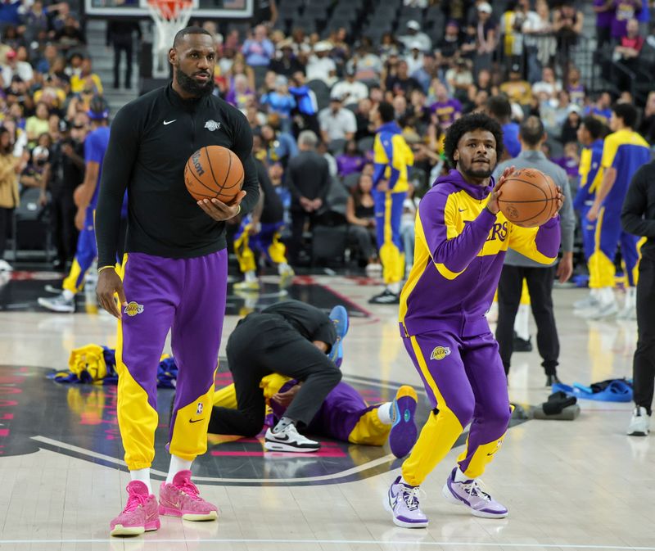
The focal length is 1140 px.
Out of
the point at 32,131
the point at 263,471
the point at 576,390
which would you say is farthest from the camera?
the point at 32,131

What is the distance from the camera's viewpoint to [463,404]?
15.6 ft

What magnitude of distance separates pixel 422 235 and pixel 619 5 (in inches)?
700

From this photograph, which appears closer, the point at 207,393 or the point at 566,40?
the point at 207,393

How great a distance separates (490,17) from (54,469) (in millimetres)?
18630

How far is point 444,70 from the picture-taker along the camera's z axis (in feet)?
72.5

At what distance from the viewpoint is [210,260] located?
4.83 metres

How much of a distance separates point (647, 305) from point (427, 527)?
7.73 feet

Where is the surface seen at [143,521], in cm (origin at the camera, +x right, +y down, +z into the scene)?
(-74, 99, 461)

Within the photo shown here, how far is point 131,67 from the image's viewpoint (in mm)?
21984

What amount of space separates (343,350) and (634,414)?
3.35 metres

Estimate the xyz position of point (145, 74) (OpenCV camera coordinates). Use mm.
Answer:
(-2635, -2914, 16516)

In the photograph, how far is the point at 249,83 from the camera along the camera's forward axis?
19.8 metres

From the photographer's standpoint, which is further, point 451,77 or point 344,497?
point 451,77

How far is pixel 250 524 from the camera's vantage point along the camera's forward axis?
4.83 meters

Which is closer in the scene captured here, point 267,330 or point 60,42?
point 267,330

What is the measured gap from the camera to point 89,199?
11055mm

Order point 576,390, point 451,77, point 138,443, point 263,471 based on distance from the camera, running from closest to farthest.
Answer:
1. point 138,443
2. point 263,471
3. point 576,390
4. point 451,77

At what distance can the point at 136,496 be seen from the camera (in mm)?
4645

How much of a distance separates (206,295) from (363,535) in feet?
3.93

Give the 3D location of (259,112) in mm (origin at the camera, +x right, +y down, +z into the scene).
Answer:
(-1152, -2778, 19469)

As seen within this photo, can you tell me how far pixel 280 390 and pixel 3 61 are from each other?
631 inches

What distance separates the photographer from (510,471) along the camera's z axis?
588cm
